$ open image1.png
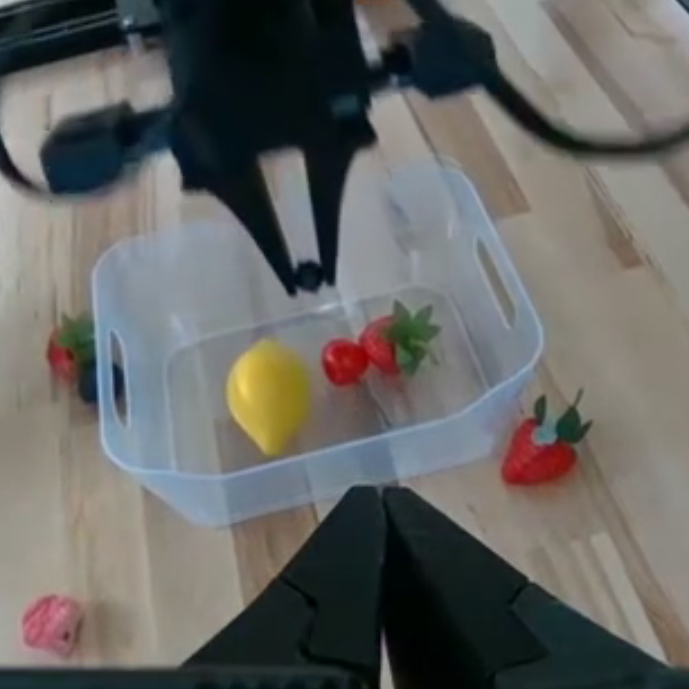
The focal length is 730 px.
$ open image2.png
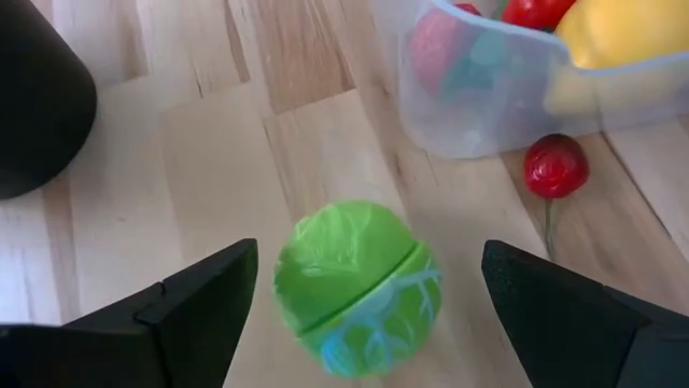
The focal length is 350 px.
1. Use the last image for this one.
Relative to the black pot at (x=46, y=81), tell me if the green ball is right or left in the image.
Right
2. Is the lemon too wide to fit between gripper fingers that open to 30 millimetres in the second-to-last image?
Yes
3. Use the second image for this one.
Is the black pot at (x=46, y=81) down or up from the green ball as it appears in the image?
Up
